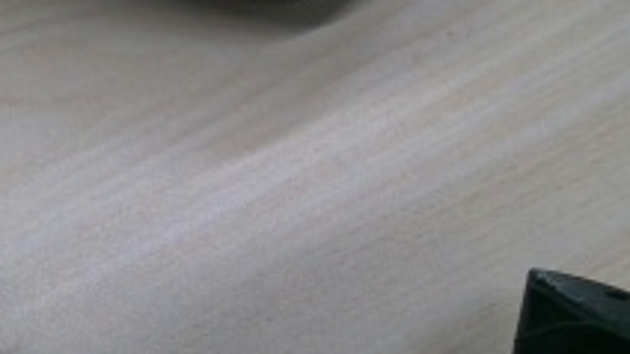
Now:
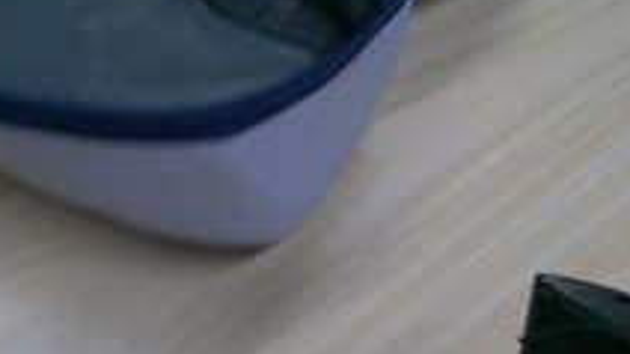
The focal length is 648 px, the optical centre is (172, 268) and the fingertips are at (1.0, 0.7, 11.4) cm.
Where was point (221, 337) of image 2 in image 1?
[259, 110]
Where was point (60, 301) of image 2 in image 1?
[74, 61]
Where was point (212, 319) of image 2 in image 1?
[251, 91]
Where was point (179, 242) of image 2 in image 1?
out of view
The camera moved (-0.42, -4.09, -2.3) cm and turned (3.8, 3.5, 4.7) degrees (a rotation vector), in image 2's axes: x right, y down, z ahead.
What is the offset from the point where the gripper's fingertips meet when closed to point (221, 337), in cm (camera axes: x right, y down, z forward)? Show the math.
Same point in image 1: (259, 110)
Lens distortion: small
Corrected for the turn = (259, 110) rotated by (-3.8, -3.5, -4.7) degrees = (207, 151)
Disparity in y = 151 - 337 = -186 px
Pixels from centre = 151 - 268 = -117 px
Depth = (focal length * move down - pixels from centre * move ahead) / disparity = (648 * (-4.09) - (-117) * (-2.3)) / (-186) = (-2650.32 - 269.1) / (-186) = -2919.42 / (-186) = 15.7 cm
Right of the camera = (x - centre x) * depth / focal length = (221 - 172) * 15.7 / 648 = 1.2 cm
Down from the camera = (y - centre y) * depth / focal length = (337 - 268) * 15.7 / 648 = 1.7 cm
From the fingertips = (right, down, depth) - fingertips = (1.2, 1.7, 15.7) - (1.0, 0.7, 11.4) = (0.2, 1.0, 4.3) cm
Between the fingers? no
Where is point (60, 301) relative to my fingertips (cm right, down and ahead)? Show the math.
Same point in image 1: (74, 61)
Lens distortion: small
Corrected for the turn = (74, 61) rotated by (-3.8, -3.5, -4.7) degrees = (20, 115)
Disparity in y = 115 - 301 = -186 px
Pixels from centre = 115 - 268 = -153 px
Depth = (focal length * move down - pixels from centre * move ahead) / disparity = (648 * (-4.09) - (-153) * (-2.3)) / (-186) = (-2650.32 - 351.9) / (-186) = -3002.22 / (-186) = 16.1 cm
Right of the camera = (x - centre x) * depth / focal length = (60 - 172) * 16.1 / 648 = -2.8 cm
Down from the camera = (y - centre y) * depth / focal length = (301 - 268) * 16.1 / 648 = 0.8 cm
From the fingertips = (right, down, depth) - fingertips = (-2.8, 0.8, 16.1) - (1.0, 0.7, 11.4) = (-3.8, 0.1, 4.7) cm
Between the fingers? no
